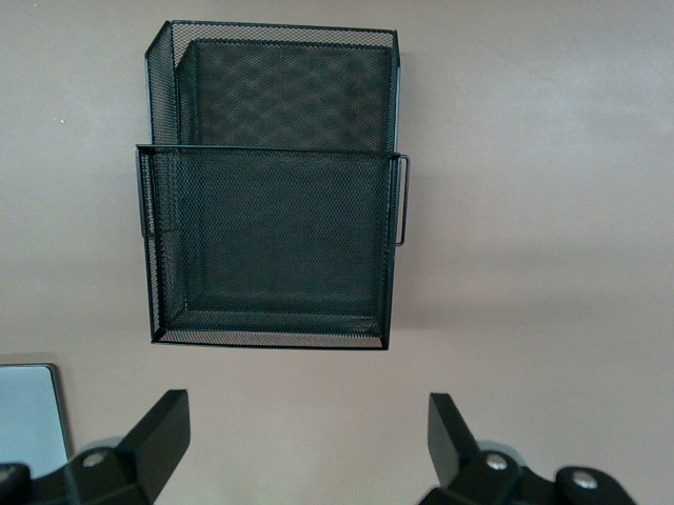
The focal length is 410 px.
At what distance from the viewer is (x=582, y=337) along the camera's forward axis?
1.896 feet

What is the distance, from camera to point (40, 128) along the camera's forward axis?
1.687 ft

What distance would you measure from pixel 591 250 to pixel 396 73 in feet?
1.189

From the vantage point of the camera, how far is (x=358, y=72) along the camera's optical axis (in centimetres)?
50.2

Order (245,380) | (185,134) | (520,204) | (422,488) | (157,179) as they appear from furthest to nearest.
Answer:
(422,488)
(245,380)
(520,204)
(185,134)
(157,179)

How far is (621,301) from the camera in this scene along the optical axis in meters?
0.567

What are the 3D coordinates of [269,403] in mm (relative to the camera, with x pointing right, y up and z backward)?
(-104, -220, -598)

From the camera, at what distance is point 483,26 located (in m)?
0.494

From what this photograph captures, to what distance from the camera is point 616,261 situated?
1.822ft

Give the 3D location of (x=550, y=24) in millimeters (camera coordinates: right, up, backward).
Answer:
(258, 281, -494)

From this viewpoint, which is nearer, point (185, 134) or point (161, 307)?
point (161, 307)

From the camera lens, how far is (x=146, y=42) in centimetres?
49.5

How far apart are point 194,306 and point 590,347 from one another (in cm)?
55.7

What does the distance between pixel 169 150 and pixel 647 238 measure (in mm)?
607

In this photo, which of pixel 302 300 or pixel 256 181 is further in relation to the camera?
pixel 302 300

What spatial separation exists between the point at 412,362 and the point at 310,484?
256 mm

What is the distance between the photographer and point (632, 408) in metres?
0.602

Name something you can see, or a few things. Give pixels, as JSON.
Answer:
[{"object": "black wire-mesh two-tier basket", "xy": [275, 210]}]
